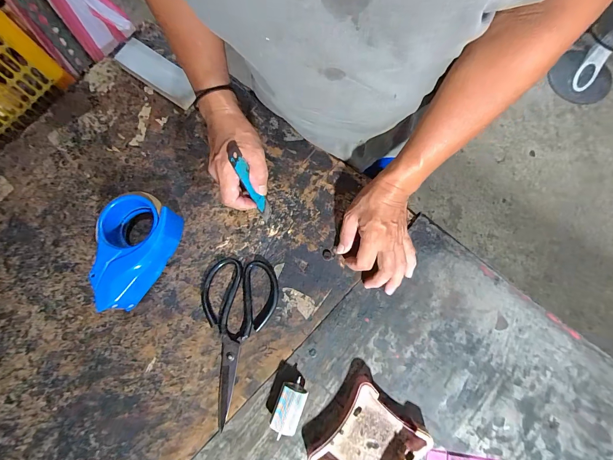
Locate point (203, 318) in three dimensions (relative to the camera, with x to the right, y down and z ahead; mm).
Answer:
(-148, 127, 435)

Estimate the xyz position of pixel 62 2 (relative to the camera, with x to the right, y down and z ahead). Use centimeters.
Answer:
(-40.6, -37.7, 50.4)

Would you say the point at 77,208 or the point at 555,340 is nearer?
the point at 555,340

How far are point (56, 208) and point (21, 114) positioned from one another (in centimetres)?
28.0

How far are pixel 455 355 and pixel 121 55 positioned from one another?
0.705 metres

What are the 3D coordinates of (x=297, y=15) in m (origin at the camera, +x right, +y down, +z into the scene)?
(-0.006, -0.157, 0.224)

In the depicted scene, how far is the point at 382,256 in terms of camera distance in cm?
39.7

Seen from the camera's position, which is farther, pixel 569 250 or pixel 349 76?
pixel 569 250

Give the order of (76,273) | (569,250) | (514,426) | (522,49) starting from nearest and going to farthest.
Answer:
(522,49) < (514,426) < (76,273) < (569,250)

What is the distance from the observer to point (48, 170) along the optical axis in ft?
1.605

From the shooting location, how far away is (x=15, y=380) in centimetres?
40.9

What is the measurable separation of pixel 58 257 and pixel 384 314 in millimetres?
490

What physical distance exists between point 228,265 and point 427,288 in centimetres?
29.2

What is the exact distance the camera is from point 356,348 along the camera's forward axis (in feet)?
1.370

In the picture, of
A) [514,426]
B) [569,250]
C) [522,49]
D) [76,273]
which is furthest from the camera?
[569,250]

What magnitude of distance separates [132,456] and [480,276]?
0.525 m

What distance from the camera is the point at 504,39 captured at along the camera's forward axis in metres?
0.282

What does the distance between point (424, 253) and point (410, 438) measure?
0.239 metres

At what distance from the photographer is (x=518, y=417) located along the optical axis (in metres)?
0.392

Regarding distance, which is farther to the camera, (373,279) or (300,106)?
(373,279)

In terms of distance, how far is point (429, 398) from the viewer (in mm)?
401

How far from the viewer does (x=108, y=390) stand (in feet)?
1.337

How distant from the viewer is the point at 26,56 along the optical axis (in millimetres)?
570
